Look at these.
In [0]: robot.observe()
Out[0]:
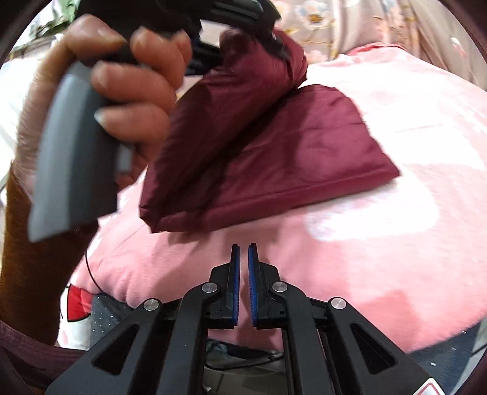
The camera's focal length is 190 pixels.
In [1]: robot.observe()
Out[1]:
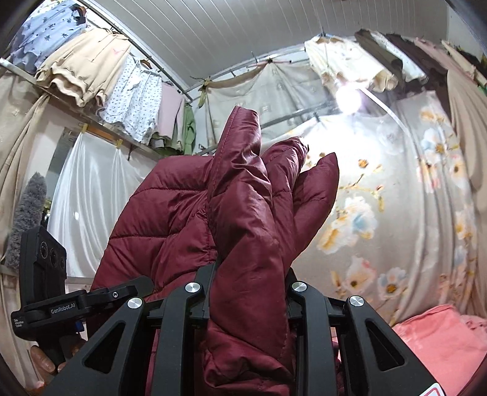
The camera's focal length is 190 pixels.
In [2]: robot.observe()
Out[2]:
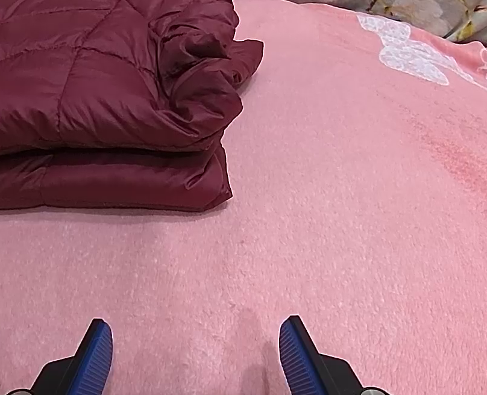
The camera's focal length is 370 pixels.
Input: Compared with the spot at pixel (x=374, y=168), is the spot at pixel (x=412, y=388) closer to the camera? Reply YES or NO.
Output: YES
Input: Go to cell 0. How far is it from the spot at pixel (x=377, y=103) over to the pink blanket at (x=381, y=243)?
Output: Just about 10.5 inches.
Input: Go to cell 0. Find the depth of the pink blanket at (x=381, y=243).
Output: I'd say 4.2 inches.
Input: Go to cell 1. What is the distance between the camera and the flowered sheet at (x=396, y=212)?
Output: Roughly 26.3 inches.
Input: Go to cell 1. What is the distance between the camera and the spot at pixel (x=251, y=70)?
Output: Around 51.2 inches.
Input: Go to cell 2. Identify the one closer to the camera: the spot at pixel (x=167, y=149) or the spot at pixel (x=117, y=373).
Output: It looks like the spot at pixel (x=117, y=373) is nearer.
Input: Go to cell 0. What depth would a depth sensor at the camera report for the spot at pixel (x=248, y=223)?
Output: The spot at pixel (x=248, y=223) sits about 7.1 inches away.
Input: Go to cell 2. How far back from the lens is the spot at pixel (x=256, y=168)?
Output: Close to 9.0 inches.
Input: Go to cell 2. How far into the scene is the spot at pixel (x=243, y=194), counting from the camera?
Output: I'd say 8.2 inches.
